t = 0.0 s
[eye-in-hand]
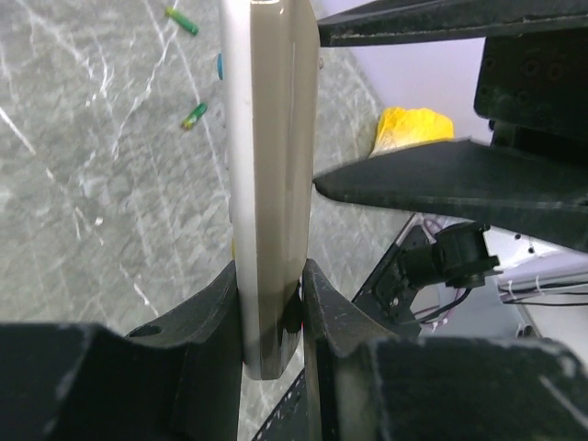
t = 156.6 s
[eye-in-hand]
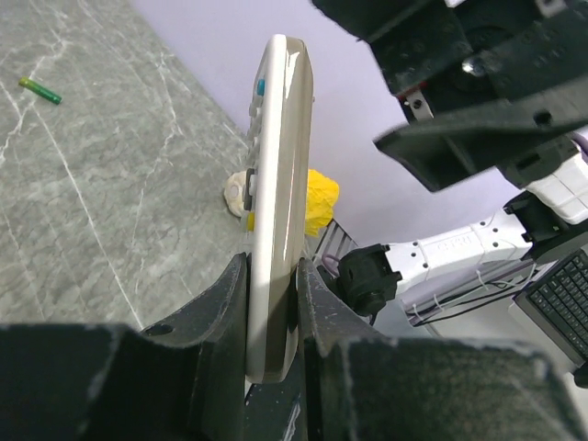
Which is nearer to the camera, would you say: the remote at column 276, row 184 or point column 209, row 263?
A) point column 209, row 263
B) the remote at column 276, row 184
B) the remote at column 276, row 184

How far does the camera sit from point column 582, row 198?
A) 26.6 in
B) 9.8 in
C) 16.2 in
C) 16.2 in

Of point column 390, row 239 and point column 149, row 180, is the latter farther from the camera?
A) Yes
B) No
B) No

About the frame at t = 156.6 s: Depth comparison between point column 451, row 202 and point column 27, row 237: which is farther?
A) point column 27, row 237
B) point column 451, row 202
B) point column 451, row 202

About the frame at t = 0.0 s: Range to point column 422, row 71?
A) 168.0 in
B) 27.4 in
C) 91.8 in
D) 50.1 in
B) 27.4 in

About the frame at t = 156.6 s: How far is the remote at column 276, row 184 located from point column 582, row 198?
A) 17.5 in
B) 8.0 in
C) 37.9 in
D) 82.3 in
A) 17.5 in

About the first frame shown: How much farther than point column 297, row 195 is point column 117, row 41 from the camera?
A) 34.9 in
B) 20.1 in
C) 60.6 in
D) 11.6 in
D) 11.6 in

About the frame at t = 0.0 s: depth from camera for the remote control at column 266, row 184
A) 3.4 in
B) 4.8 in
A) 3.4 in

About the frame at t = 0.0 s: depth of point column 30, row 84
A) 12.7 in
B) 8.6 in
A) 12.7 in

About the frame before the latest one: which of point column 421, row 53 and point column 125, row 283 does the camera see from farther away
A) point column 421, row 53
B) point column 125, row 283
A) point column 421, row 53

